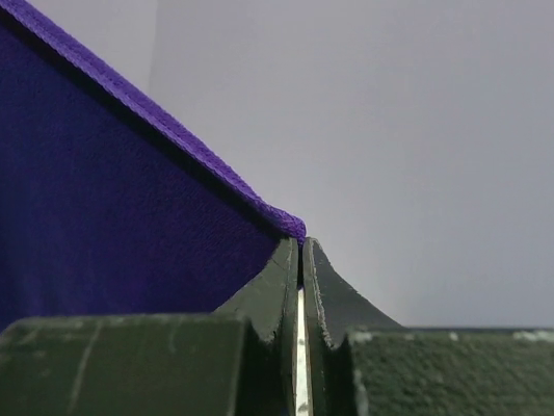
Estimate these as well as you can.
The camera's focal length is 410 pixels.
less depth (the point at column 121, row 24 vs the point at column 449, row 77):
The point at column 449, row 77
less depth (the point at column 277, row 303 vs the point at column 522, row 123):
The point at column 277, row 303
less depth (the point at column 2, row 387 vs the point at column 291, row 148):
The point at column 2, row 387
the point at column 272, row 77 range from camera:
815 millimetres
Euclidean distance the point at column 449, row 77 to the point at column 121, row 24:
702 millimetres
distance the point at column 2, row 387 to the point at column 277, row 303:
58 millimetres
